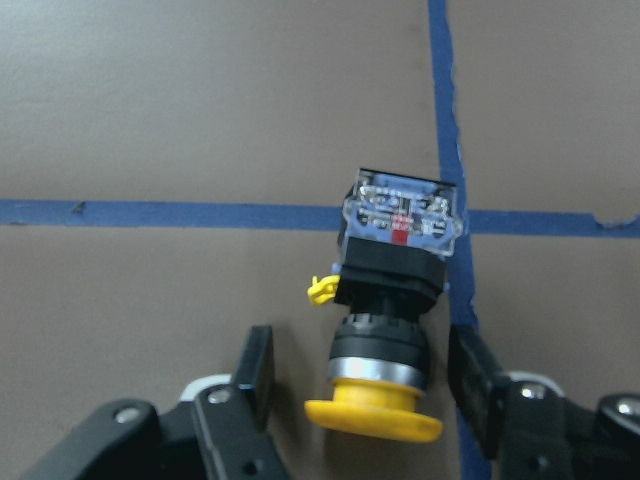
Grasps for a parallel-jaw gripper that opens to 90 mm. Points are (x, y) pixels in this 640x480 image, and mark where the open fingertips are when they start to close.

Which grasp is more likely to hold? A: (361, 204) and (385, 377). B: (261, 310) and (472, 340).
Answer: B

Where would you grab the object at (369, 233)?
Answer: [[276, 288], [461, 322]]

